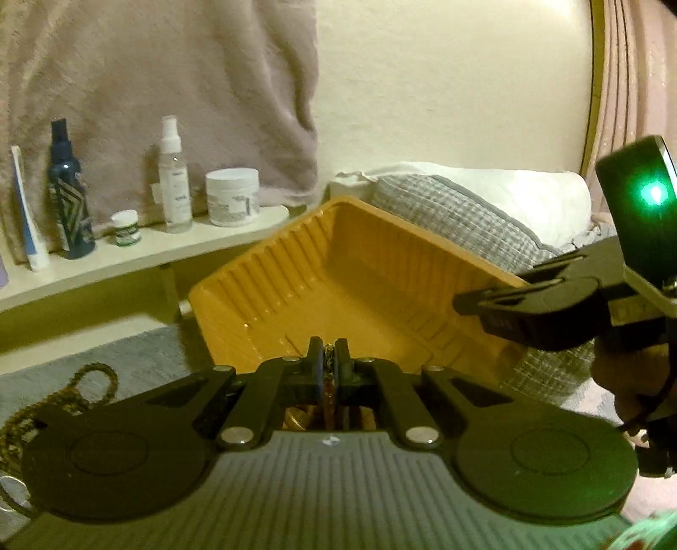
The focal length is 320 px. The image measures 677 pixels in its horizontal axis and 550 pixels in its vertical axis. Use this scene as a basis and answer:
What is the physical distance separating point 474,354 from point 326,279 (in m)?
0.180

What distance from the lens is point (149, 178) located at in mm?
306

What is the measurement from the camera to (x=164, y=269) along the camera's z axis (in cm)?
29.0

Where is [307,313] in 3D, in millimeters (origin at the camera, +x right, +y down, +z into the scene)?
(-23, 45, 321)

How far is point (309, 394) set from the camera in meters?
0.094

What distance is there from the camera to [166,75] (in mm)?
261

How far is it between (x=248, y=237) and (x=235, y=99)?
0.552 ft

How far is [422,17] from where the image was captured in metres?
0.446

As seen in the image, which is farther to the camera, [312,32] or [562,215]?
[562,215]

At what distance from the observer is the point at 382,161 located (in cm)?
55.3

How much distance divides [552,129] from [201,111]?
1355 mm

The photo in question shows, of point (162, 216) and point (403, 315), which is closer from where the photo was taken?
point (403, 315)

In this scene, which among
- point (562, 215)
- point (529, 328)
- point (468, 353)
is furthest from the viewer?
point (562, 215)

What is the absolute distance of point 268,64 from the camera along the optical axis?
31.9 cm

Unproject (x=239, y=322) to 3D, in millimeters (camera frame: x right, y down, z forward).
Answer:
(-96, 56, 320)

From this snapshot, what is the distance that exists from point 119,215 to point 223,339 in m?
0.180

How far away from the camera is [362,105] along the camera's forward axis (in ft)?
1.564

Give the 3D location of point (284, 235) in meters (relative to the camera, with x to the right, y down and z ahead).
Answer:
(-0.048, -0.036, 0.329)

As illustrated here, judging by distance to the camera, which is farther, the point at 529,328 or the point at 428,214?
the point at 428,214

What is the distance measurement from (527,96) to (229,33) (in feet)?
3.176

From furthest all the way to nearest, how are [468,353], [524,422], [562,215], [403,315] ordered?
[562,215] → [403,315] → [468,353] → [524,422]

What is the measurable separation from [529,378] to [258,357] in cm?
27.5

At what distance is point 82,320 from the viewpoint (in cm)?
31.1
